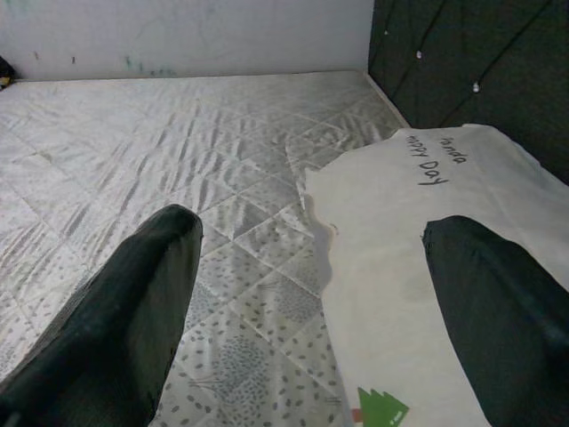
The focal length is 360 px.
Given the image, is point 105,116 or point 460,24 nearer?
point 460,24

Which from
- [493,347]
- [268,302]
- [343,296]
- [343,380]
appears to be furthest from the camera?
[268,302]

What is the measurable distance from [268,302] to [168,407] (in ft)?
0.584

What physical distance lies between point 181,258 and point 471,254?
0.066 metres

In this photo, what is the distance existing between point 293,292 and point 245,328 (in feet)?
0.292

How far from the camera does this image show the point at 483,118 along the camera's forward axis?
2.062 feet

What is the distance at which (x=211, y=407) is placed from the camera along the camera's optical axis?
400 millimetres

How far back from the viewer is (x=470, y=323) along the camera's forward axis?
3.22 inches

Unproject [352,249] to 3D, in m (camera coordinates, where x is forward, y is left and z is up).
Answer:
(0.427, -0.079, -0.044)

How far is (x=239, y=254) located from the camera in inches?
23.18

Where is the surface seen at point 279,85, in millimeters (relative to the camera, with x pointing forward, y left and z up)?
(1203, 19, 417)

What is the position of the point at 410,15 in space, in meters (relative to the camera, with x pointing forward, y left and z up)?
(0.904, -0.311, 0.489)

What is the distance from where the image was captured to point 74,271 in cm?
55.8

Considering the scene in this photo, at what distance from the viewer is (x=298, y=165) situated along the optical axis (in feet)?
2.652

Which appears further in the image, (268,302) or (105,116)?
(105,116)

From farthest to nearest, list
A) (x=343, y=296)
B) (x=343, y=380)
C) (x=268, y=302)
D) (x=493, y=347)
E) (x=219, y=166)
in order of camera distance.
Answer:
(x=219, y=166) > (x=268, y=302) > (x=343, y=296) > (x=343, y=380) > (x=493, y=347)

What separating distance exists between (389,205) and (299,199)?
0.939 ft

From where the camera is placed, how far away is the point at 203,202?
2.299 ft

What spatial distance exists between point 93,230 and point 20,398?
0.659 metres

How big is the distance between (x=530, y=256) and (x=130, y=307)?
7.9 centimetres

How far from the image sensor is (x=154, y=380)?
0.074 m

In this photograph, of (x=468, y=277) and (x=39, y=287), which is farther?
(x=39, y=287)

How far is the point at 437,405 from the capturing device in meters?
0.278
